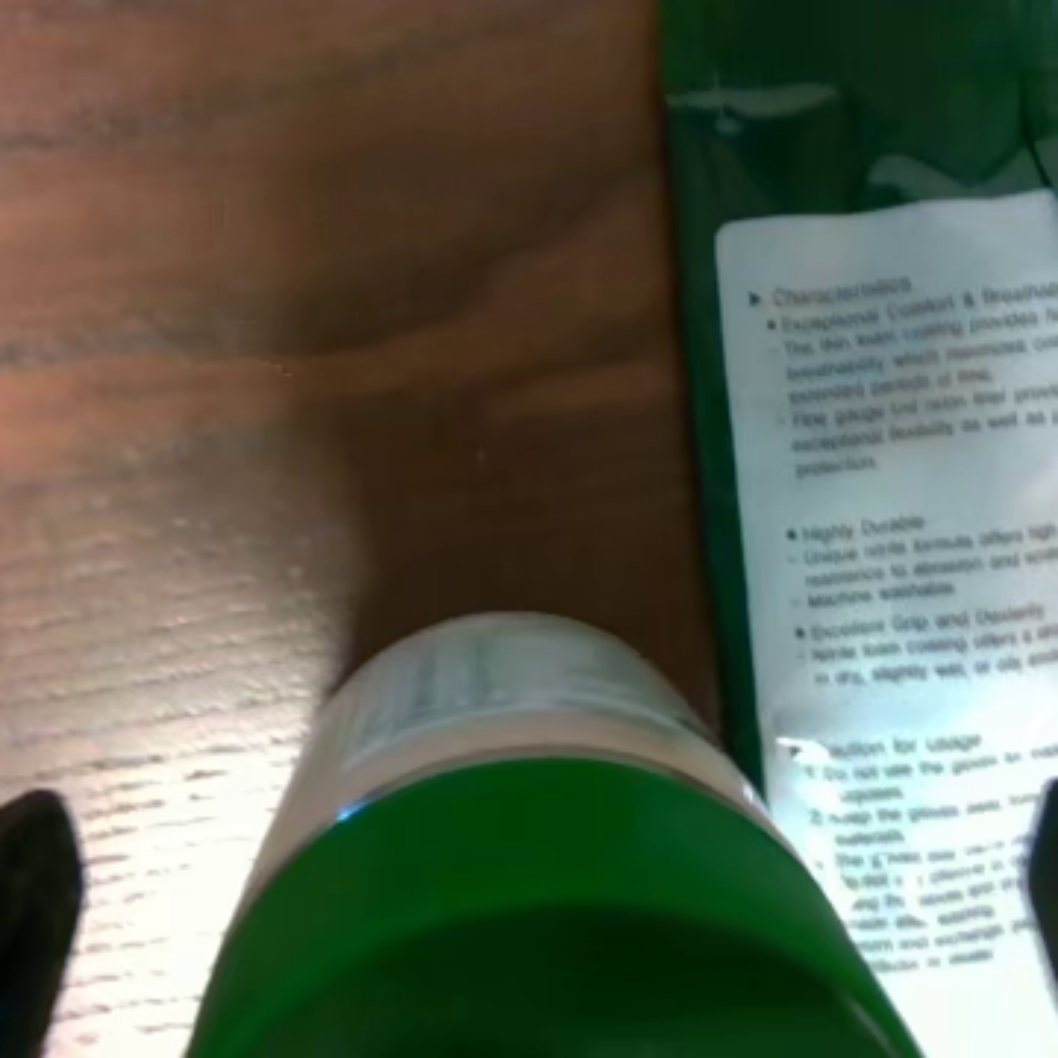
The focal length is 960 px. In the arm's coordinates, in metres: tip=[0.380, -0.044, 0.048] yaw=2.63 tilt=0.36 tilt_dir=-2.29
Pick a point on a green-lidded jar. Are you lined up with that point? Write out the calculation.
Green-lidded jar: pixel (530, 891)
Going straight down, the gripper lands at: (535, 874)
Error right in the image ≈ -0.002 m
Error up in the image ≈ 0.012 m
Image right, in the arm's axes = (cos(yaw), sin(yaw)) = (cos(2.63), sin(2.63)) = (-0.872, 0.490)
Image up, in the arm's axes = (-sin(yaw), cos(yaw)) = (-0.490, -0.872)
Move = error right × image right + error up × image up = -0.002 × (-0.872, 0.490) + 0.012 × (-0.490, -0.872) = (-0.004, -0.011) m
Target = tip + move = (0.380, -0.044) + (-0.004, -0.011) = (0.376, -0.055) m
Length of the move = √((-0.004)² + (-0.011)²) = 0.012 m
Lined up (within 0.02 m)? 0.012 < 0.02, so yes
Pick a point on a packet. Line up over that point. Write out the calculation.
Packet: pixel (871, 221)
Going straight down, the gripper lands at: (535, 874)
Error right in the image ≈ 0.054 m
Error up in the image ≈ 0.077 m
Image right, in the arm's axes = (cos(yaw), sin(yaw)) = (cos(2.63), sin(2.63)) = (-0.872, 0.490)
Image up, in the arm's axes = (-sin(yaw), cos(yaw)) = (-0.490, -0.872)
Move = error right × image right + error up × image up = 0.054 × (-0.872, 0.490) + 0.077 × (-0.490, -0.872) = (-0.085, -0.041) m
Target = tip + move = (0.380, -0.044) + (-0.085, -0.041) = (0.295, -0.085) m
Length of the move = √((-0.085)² + (-0.041)²) = 0.094 m
Lined up to begin with (within 0.02 m)? 0.094 ≥ 0.02, so no
